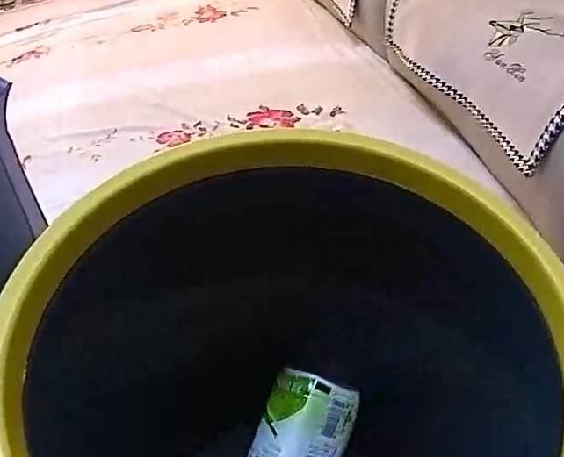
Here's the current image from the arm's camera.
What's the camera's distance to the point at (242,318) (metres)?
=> 0.286 metres.
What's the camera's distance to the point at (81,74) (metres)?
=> 1.378 metres.
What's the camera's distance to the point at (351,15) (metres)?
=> 1.417 metres.
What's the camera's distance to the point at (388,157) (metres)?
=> 0.249 metres.
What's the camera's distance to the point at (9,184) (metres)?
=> 0.446 metres.
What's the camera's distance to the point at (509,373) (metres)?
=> 0.218 metres.
